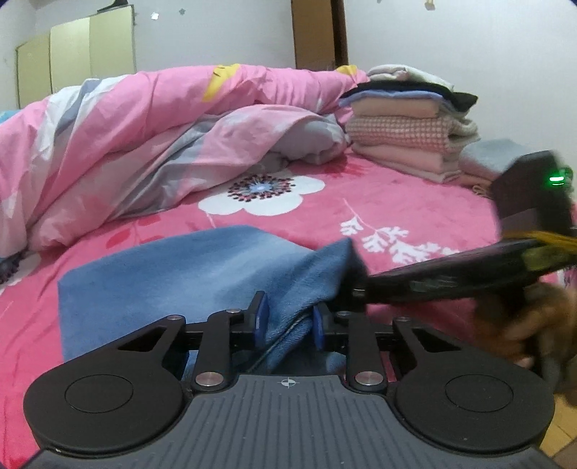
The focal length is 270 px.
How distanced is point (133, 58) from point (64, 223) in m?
2.007

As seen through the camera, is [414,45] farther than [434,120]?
Yes

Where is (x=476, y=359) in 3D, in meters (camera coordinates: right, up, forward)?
(0.054, -0.035, 0.059)

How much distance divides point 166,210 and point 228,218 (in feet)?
0.481

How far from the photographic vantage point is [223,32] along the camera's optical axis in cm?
197.0

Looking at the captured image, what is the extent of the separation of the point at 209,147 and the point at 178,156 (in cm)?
6.3

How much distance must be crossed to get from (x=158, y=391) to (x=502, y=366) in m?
0.092

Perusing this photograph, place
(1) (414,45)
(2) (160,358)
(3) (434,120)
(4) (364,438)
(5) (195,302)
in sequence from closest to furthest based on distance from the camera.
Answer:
(4) (364,438) < (2) (160,358) < (5) (195,302) < (3) (434,120) < (1) (414,45)

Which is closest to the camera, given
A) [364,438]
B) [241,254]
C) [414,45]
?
[364,438]

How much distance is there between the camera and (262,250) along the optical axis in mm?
257

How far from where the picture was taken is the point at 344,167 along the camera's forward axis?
63.3cm

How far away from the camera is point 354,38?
1.684 meters

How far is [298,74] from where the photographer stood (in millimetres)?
684

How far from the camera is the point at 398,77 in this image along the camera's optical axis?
48.2 cm

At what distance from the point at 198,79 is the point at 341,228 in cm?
43.0

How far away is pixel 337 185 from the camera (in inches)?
20.77

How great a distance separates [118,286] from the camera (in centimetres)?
19.9

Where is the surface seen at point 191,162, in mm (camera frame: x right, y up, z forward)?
(-188, 145, 481)

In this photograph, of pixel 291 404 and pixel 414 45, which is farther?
pixel 414 45

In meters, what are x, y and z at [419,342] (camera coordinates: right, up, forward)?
(0.041, -0.033, 0.074)

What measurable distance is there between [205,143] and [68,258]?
340 mm

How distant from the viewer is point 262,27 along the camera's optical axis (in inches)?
83.06

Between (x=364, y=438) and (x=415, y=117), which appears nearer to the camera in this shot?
(x=364, y=438)
